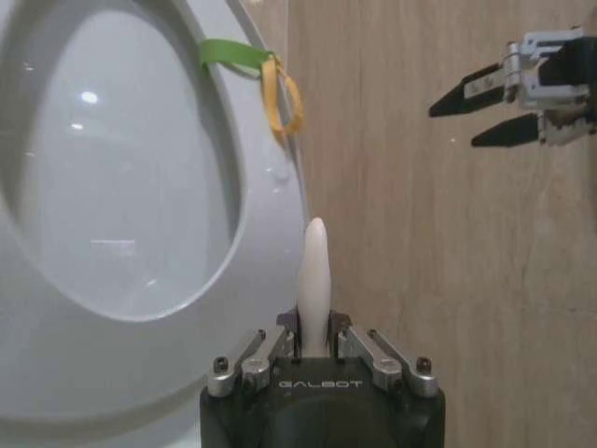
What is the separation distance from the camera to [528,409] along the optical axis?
1.529 ft

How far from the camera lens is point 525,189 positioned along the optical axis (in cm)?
49.2

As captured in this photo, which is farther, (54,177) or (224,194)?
(224,194)

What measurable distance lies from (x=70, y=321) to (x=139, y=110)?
0.192 meters

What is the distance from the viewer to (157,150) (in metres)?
0.343

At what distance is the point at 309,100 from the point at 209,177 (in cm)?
58.1

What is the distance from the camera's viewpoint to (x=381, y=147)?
69.8 centimetres

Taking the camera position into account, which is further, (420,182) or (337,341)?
(420,182)

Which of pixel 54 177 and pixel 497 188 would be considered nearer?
pixel 54 177

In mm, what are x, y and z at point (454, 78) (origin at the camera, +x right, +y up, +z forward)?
(306, 219, 594)

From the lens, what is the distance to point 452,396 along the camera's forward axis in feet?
1.790

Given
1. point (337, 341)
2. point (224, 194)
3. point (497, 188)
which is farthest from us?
point (497, 188)

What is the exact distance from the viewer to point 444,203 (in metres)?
0.585

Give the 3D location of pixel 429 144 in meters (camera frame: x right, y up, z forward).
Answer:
(0.265, 0.127, 0.616)

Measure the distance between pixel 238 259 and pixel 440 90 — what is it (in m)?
0.516

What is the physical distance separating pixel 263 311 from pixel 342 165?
50.8 cm

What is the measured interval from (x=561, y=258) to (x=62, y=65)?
25.95 inches

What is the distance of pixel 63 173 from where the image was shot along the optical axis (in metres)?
0.278

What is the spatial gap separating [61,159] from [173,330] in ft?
0.516

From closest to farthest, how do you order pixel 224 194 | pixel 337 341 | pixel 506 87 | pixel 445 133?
pixel 337 341 < pixel 506 87 < pixel 224 194 < pixel 445 133

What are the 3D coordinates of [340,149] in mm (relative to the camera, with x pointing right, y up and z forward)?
(106, 149, 783)

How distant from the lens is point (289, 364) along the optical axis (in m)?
0.132

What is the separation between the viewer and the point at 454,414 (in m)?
0.543
